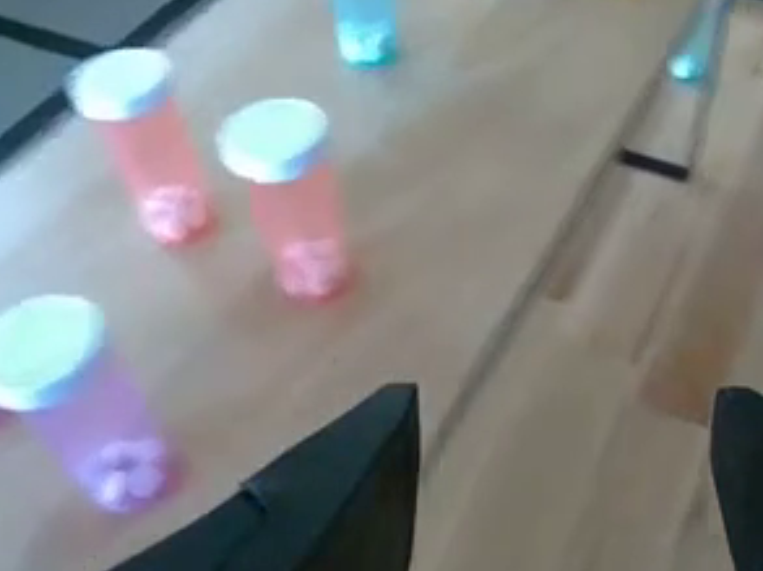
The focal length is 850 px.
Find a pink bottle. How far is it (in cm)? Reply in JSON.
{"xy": [272, 139], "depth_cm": 22.2}
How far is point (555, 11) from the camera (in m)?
0.363
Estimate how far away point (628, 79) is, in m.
0.332
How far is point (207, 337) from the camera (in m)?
0.256
